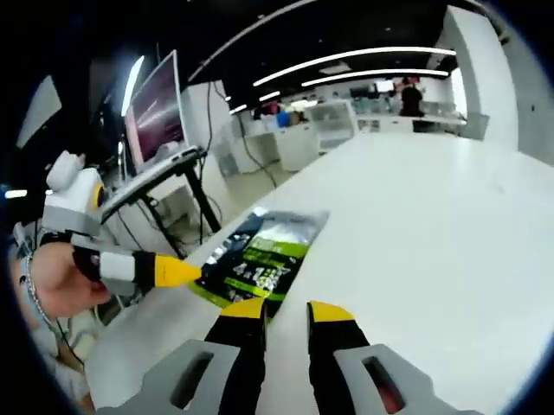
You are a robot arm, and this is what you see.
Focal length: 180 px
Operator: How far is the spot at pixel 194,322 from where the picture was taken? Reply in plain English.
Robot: From the viewpoint of this photo, the spot at pixel 194,322 is 0.132 metres away.
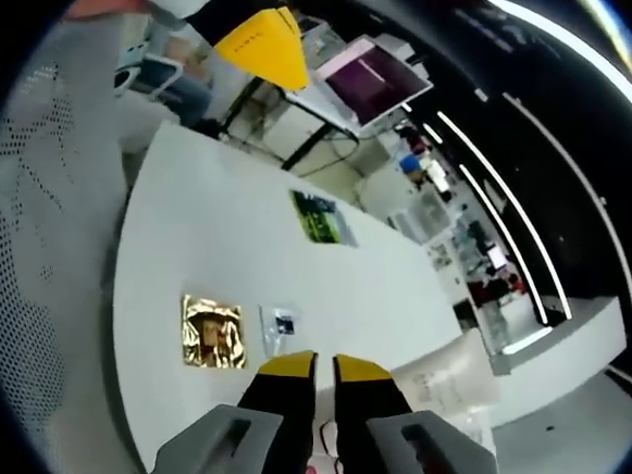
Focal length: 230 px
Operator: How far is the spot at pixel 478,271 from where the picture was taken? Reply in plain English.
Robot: From the viewpoint of this photo, the spot at pixel 478,271 is 2.601 metres away.
